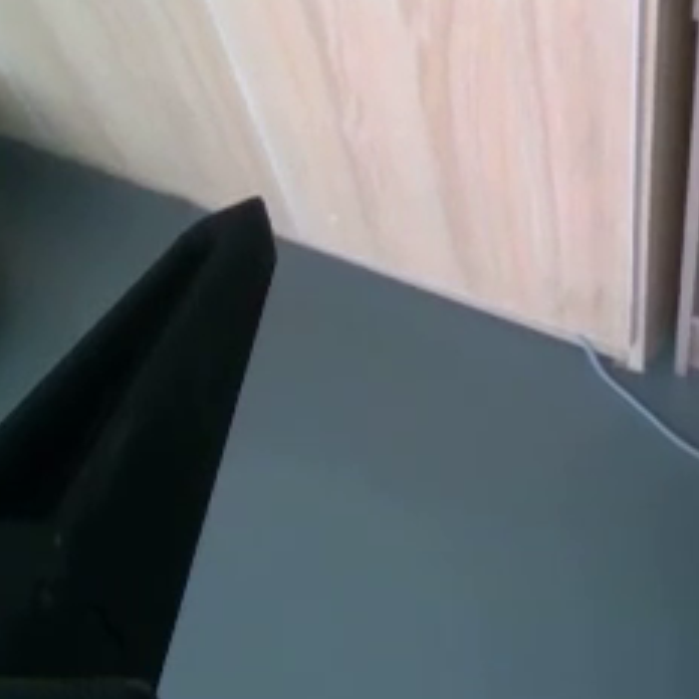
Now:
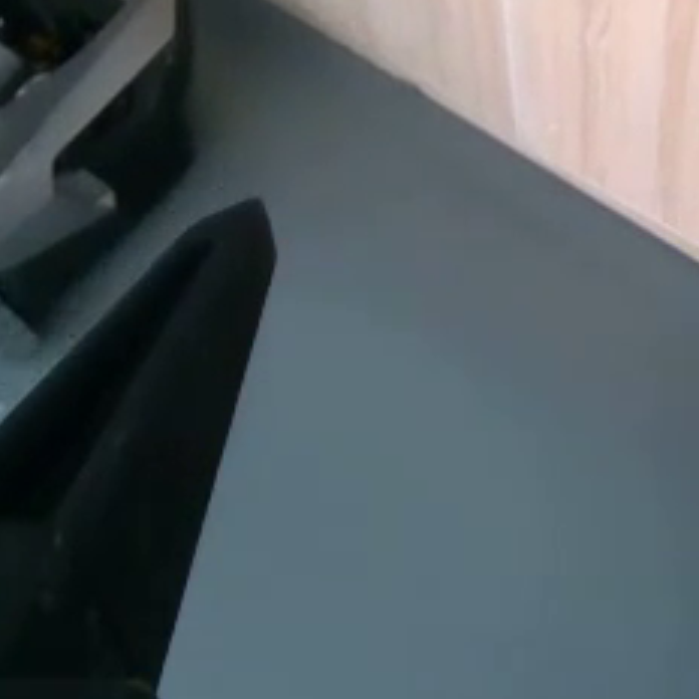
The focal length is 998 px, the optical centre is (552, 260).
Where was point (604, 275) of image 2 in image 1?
[422, 357]
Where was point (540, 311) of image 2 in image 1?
[363, 411]
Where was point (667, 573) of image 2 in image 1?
[548, 662]
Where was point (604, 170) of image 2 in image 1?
[396, 251]
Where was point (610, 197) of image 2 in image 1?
[410, 276]
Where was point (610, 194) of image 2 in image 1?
[409, 273]
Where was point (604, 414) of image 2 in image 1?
[450, 506]
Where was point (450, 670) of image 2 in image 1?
out of view
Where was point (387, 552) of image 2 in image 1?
out of view
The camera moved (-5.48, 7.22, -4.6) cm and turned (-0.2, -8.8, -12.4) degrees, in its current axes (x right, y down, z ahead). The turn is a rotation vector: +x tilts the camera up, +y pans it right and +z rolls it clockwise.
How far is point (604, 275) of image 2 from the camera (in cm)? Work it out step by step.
Match in image 1: (422, 357)
Lens distortion: small
With the camera's turn undone = (422, 357) rotated by (0.2, 8.8, 12.4) degrees = (558, 339)
Shift in y = 339 - 275 = 64 px
Pixels from centre = 339 - 260 = 79 px
Depth = (focal length * move down - pixels from centre * move ahead) / shift = (998 * 7.22 - 79 * (-4.6)) / 64 = (7205.56 - (-363.4)) / 64 = 7568.96 / 64 = 118.3 cm
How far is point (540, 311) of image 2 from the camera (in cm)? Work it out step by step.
Match in image 1: (363, 411)
Lens distortion: small
With the camera's turn undone = (363, 411) rotated by (0.2, 8.8, 12.4) degrees = (490, 378)
Shift in y = 378 - 311 = 67 px
Pixels from centre = 378 - 260 = 118 px
Depth = (focal length * move down - pixels from centre * move ahead) / shift = (998 * 7.22 - 118 * (-4.6)) / 67 = (7205.56 - (-542.8)) / 67 = 7748.36 / 67 = 115.6 cm
